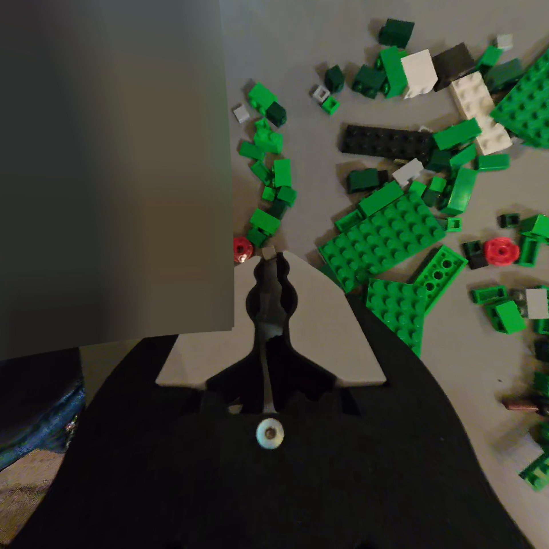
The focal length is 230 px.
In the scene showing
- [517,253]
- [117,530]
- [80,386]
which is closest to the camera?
[117,530]

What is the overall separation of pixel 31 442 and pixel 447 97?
46.4 centimetres

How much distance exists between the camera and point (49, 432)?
0.788 feet

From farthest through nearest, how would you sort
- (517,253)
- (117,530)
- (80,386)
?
(80,386)
(517,253)
(117,530)

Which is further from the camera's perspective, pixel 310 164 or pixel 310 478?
pixel 310 164

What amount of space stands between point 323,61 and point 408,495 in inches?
8.10

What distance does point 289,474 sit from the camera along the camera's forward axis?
44mm

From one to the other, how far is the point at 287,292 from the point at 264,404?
0.09 meters

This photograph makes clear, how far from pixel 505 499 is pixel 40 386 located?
1.183 ft

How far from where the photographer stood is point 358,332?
0.08m

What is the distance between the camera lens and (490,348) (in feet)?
0.43

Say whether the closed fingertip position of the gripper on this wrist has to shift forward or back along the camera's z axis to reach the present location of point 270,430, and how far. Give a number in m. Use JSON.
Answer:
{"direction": "back", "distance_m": 0.092}

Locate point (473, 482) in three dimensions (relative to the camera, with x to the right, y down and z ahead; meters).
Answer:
(0.040, 0.042, 0.046)

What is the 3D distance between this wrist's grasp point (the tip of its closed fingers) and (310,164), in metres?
0.07

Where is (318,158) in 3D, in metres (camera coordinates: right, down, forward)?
(0.028, -0.073, 0.146)

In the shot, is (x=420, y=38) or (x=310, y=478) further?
(x=420, y=38)

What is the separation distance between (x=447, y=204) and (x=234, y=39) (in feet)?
0.57

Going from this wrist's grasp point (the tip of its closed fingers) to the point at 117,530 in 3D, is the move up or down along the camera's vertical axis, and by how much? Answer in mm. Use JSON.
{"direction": "down", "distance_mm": 52}

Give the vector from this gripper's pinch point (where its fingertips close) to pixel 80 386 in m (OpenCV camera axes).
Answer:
(-0.201, 0.126, 0.097)

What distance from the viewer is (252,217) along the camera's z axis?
140 mm

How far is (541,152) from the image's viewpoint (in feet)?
0.43

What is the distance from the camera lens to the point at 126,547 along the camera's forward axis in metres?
0.04

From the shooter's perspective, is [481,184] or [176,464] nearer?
[176,464]

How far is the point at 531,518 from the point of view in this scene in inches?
4.94

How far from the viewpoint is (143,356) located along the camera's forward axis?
7.1 centimetres

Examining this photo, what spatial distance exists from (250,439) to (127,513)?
2.3 centimetres

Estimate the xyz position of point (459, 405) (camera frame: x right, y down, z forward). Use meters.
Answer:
(0.106, 0.075, 0.132)
